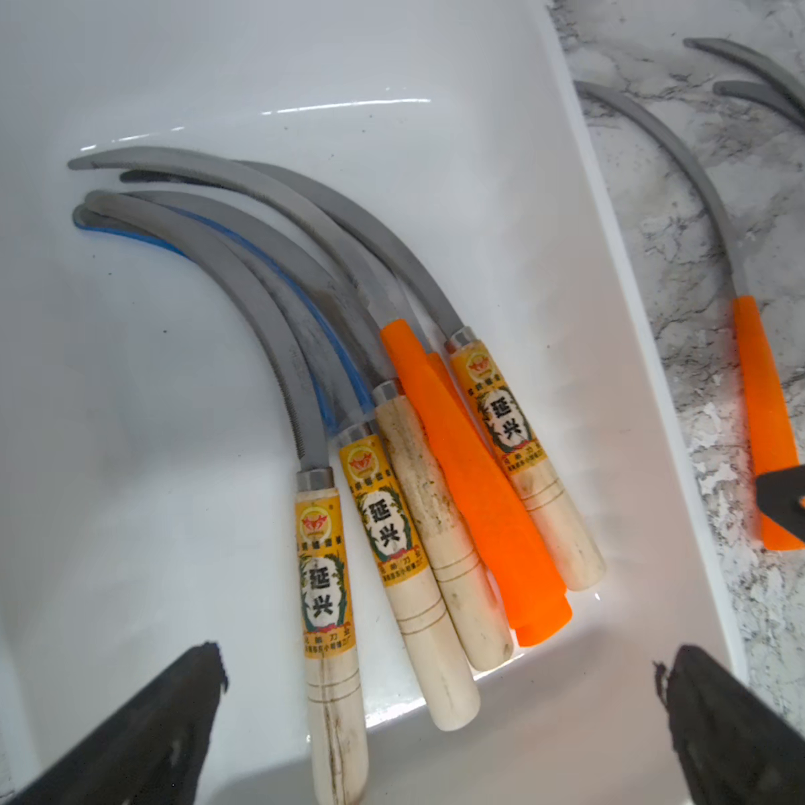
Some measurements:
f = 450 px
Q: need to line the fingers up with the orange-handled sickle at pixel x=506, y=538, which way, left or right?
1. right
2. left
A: 1
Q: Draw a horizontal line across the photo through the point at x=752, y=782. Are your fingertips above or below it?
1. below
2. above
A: 2
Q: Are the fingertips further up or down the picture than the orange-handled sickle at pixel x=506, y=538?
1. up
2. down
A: 2
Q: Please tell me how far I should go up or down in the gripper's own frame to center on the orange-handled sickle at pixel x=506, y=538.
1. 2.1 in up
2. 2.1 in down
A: 2
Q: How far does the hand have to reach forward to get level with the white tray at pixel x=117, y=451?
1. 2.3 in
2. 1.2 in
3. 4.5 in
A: 3
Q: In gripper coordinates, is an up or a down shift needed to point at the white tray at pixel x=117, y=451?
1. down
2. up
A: 1
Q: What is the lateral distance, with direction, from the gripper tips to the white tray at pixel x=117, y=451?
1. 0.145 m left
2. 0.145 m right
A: 1
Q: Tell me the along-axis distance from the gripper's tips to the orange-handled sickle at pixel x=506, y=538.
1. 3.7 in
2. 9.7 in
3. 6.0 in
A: 1
